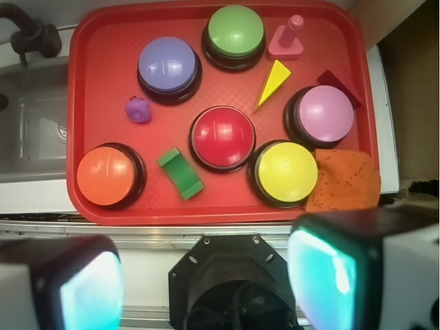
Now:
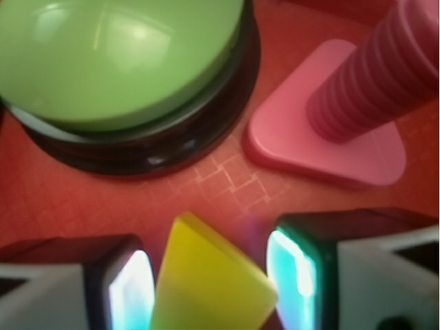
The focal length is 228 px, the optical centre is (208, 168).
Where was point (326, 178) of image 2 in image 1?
[288, 57]
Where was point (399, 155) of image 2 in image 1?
[301, 46]
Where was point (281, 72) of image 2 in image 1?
[270, 36]
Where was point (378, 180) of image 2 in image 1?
[298, 53]
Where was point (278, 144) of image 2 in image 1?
[275, 51]
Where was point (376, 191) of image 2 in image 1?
[301, 58]
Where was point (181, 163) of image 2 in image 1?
[257, 62]
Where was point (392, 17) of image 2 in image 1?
[287, 25]
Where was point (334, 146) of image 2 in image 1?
[287, 49]
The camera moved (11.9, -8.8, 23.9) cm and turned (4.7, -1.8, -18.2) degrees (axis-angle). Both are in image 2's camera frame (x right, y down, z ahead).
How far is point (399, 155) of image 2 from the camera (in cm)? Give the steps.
In image 1: (301, 46)
Lens distortion: too large to triangulate
Depth ≈ 6.3 cm
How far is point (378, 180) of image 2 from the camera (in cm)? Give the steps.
In image 1: (298, 53)
Lens distortion: too large to triangulate
Depth ≈ 6.2 cm
